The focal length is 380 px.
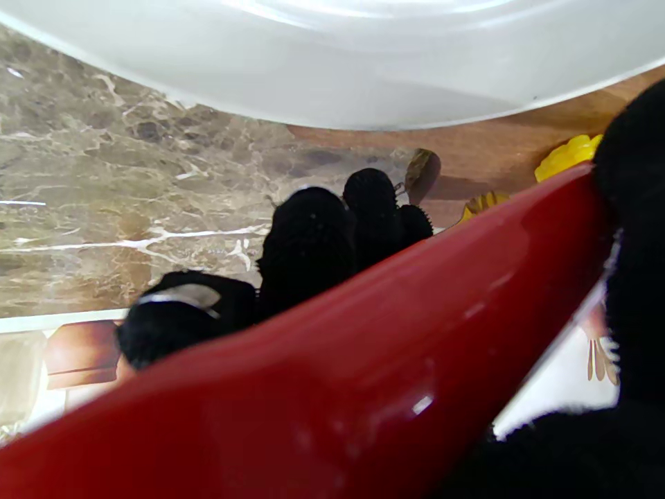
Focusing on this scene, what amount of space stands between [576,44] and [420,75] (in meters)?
0.049

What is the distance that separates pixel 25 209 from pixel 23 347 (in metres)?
0.332

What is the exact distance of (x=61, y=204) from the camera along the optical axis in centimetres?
21.0

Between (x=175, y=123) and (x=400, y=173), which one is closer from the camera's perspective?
(x=175, y=123)

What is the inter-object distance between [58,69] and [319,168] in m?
0.113

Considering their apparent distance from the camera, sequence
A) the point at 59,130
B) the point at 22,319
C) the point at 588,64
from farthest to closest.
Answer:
the point at 22,319, the point at 59,130, the point at 588,64

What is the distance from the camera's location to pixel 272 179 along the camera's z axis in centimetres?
20.9

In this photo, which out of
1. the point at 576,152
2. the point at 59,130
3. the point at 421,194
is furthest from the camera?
the point at 421,194

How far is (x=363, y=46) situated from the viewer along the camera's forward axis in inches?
4.51

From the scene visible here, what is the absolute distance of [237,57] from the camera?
4.09 inches

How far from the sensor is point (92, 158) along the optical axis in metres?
0.178

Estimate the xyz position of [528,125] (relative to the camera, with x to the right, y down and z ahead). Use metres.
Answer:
(0.095, -0.060, 0.175)

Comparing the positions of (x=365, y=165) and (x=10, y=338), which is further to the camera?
(x=10, y=338)

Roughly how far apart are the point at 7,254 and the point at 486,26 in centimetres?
30.5

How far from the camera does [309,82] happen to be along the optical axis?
11.2 centimetres

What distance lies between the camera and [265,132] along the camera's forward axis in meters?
0.172

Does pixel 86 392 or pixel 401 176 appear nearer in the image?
pixel 401 176

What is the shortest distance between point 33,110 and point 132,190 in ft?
0.201

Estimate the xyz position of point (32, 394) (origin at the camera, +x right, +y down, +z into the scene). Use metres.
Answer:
(-0.329, 0.160, 0.442)

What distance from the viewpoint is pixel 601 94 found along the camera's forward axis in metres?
0.158

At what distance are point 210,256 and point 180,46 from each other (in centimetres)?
22.1

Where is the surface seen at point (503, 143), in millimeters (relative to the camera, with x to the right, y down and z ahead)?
(87, -54, 186)

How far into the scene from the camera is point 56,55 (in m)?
0.128
